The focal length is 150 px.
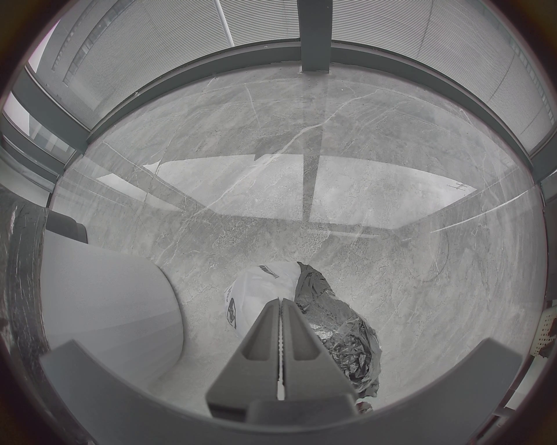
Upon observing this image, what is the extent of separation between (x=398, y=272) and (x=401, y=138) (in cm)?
20.9

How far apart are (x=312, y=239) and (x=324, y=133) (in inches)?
6.14

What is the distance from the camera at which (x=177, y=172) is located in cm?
21.5

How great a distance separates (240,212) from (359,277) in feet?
0.514

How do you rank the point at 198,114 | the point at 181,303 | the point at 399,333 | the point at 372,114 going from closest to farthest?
the point at 399,333
the point at 181,303
the point at 372,114
the point at 198,114

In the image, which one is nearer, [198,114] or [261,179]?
[261,179]

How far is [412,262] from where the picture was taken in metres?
0.140

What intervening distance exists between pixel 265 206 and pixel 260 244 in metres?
0.046

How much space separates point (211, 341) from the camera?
0.142 metres

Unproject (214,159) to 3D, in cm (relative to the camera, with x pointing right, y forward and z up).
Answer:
(-9.8, 20.7, 9.7)

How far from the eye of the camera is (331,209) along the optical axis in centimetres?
17.1

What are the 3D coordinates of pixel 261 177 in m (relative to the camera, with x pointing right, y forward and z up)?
(-0.022, 0.186, 0.058)

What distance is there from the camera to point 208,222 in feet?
0.594

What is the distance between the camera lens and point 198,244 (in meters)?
0.176

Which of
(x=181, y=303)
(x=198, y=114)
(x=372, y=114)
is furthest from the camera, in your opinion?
(x=198, y=114)

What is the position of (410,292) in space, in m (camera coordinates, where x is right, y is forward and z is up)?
(0.155, 0.131, -0.082)

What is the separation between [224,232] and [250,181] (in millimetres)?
72

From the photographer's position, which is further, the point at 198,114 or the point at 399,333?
the point at 198,114

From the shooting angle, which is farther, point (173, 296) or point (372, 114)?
point (372, 114)

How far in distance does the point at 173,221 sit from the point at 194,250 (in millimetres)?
61

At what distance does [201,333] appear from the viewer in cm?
14.6

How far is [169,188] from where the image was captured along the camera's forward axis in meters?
0.209

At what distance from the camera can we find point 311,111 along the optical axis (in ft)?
0.684
